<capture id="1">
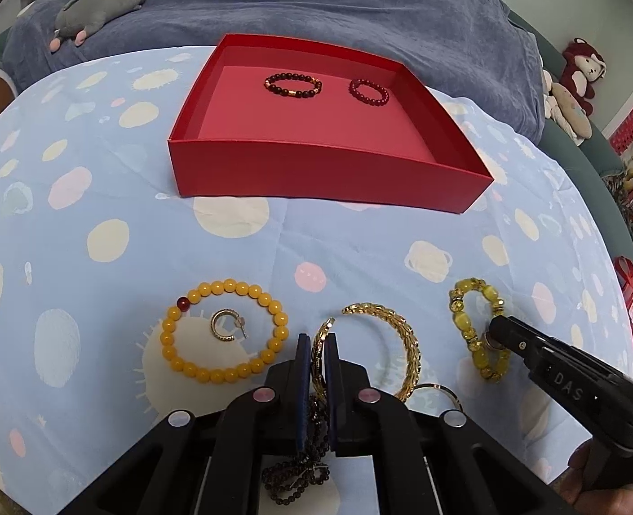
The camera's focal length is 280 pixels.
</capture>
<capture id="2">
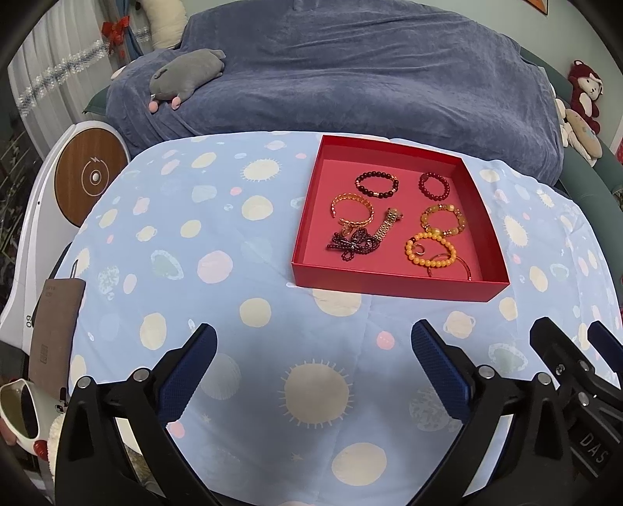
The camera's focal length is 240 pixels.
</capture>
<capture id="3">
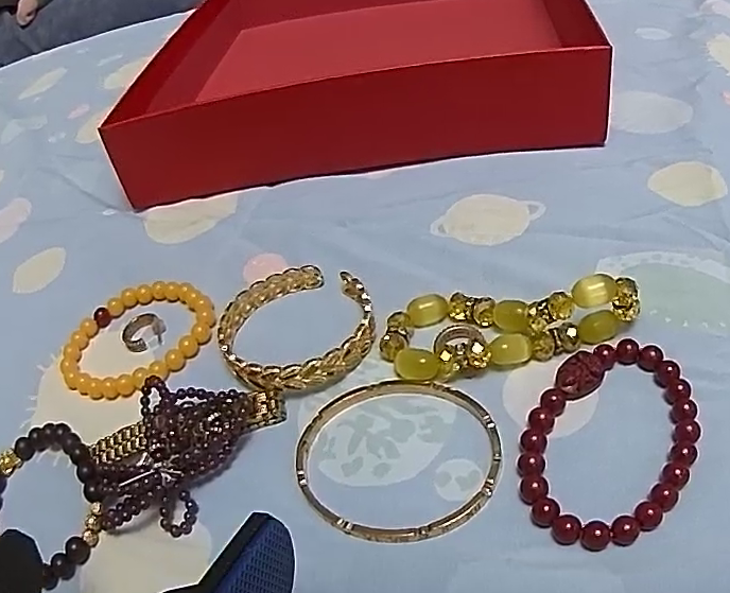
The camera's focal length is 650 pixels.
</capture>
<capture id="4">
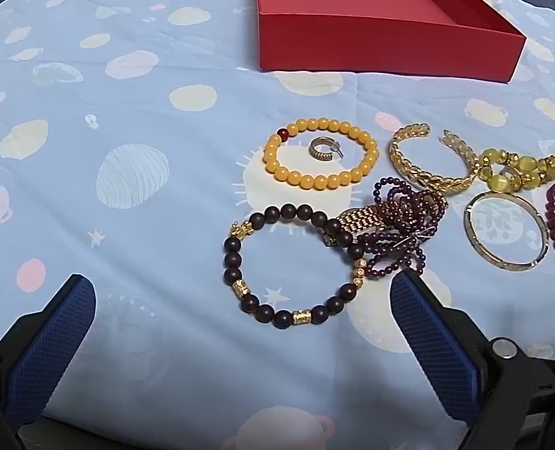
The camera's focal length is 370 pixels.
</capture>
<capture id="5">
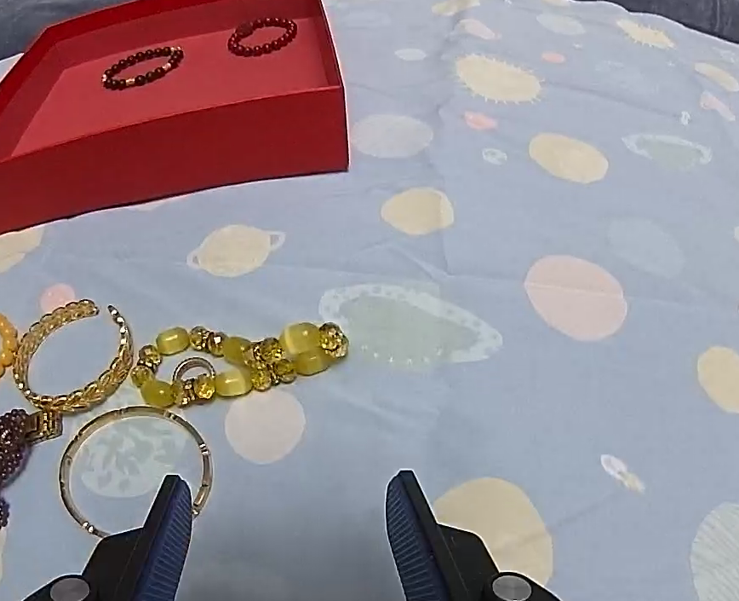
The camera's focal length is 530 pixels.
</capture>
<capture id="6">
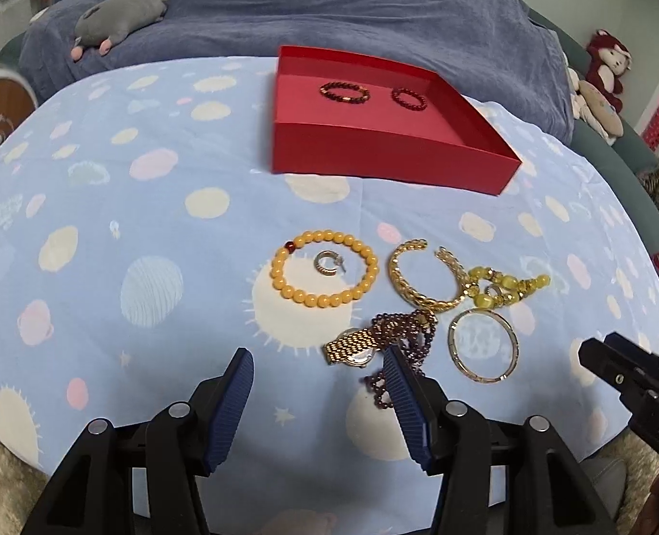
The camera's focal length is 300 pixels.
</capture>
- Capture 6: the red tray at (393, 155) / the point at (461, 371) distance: 0.170 m
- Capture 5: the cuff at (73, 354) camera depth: 0.203 m
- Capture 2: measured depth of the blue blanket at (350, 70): 0.845 m
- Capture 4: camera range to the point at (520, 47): 0.243 m
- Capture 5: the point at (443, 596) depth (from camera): 0.077 m
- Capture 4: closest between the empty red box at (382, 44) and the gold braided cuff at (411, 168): the gold braided cuff
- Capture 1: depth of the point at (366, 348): 0.150 m
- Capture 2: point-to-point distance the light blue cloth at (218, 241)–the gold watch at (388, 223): 0.224 m
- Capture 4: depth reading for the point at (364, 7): 0.349 m
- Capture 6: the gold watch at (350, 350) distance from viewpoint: 0.158 m
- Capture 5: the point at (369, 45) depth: 0.376 m
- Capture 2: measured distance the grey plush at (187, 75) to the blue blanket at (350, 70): 0.733 m
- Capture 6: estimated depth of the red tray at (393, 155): 0.226 m
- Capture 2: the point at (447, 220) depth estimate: 0.308 m
